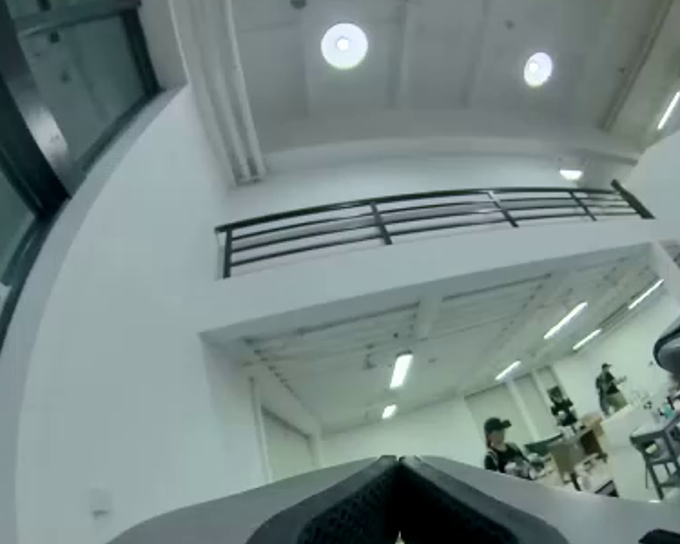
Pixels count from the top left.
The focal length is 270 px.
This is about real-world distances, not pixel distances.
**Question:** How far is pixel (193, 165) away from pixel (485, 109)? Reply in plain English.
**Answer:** Around 452 cm.

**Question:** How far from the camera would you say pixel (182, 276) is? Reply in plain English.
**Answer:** 195 cm.

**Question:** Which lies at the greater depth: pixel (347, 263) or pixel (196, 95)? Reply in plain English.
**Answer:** Pixel (196, 95) lies farther out.

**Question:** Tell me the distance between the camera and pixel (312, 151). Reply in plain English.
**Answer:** About 380 cm.

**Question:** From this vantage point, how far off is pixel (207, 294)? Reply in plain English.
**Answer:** The depth is 218 cm.

